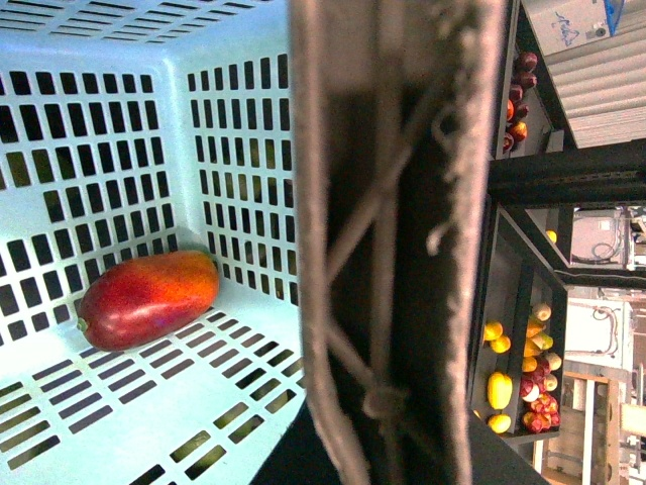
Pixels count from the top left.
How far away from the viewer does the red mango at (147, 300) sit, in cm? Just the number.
28.1
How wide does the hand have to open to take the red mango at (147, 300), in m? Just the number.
0.060
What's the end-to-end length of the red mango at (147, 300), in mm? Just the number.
105
